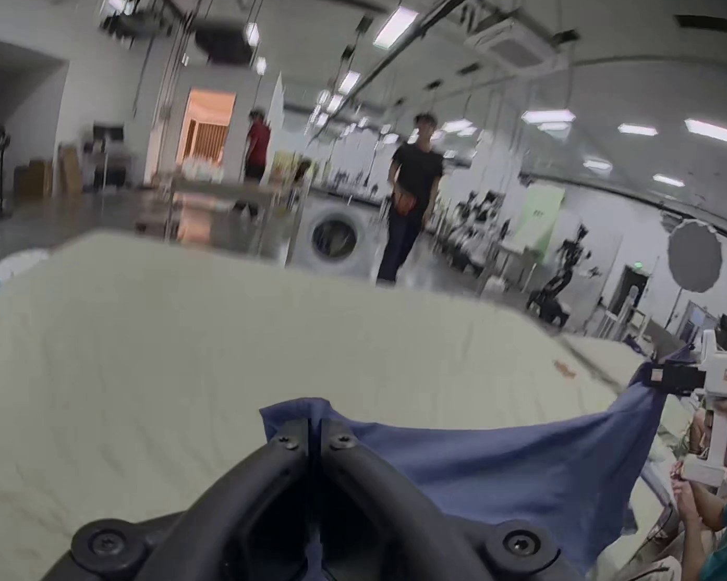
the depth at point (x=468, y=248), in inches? ~210.1 in.
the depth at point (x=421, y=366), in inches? ~27.6 in.
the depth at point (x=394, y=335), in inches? ~31.8 in.
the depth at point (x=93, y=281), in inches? ~20.6 in.
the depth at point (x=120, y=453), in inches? ~9.5 in.
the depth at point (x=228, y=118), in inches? ~217.1 in.
